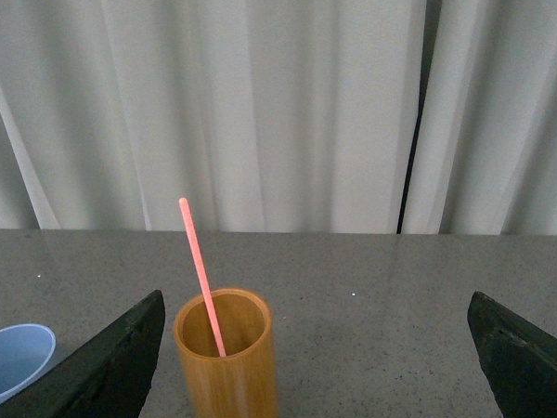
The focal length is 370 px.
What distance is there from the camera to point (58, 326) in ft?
1.534

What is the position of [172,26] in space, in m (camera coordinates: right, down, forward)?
(-0.151, -0.259, 0.528)

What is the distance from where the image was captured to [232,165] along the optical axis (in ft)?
1.979

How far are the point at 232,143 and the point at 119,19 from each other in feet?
0.735

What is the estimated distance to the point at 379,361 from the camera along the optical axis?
408mm

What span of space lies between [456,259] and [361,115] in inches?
10.63

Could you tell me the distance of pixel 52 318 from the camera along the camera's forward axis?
0.481 m

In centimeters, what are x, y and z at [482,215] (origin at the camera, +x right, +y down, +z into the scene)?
(34.6, 1.2, 62.2)

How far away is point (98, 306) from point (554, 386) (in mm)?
531

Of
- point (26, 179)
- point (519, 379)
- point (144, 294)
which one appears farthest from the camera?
point (26, 179)

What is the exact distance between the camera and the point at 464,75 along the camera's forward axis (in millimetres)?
499

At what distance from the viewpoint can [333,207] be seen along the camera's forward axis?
640mm

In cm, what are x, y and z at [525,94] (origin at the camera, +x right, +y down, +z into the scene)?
(34.7, -16.1, 51.7)

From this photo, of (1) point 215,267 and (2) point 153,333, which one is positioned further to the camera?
(1) point 215,267

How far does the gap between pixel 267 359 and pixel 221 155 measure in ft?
1.262

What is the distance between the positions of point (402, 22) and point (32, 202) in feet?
2.182

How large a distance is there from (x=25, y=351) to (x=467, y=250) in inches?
23.87

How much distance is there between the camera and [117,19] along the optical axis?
49.9cm

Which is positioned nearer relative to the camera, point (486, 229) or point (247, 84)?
point (247, 84)

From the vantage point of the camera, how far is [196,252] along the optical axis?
0.313 meters

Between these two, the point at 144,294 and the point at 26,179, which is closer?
the point at 144,294

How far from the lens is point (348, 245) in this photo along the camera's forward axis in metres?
0.615

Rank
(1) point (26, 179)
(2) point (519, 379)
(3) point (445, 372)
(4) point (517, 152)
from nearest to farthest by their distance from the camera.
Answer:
(2) point (519, 379)
(3) point (445, 372)
(4) point (517, 152)
(1) point (26, 179)
